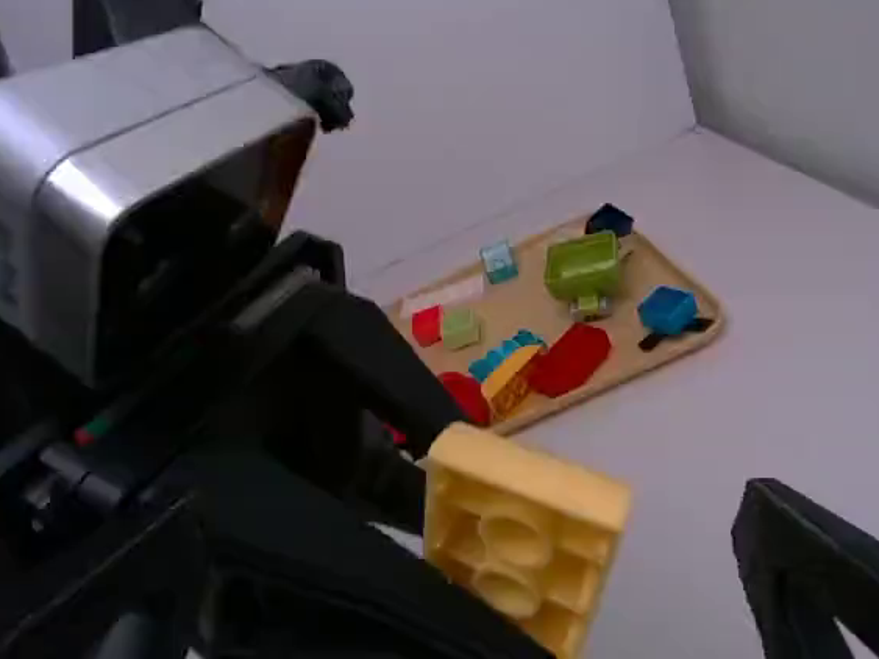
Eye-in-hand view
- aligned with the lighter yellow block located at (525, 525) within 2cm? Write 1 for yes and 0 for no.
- 1
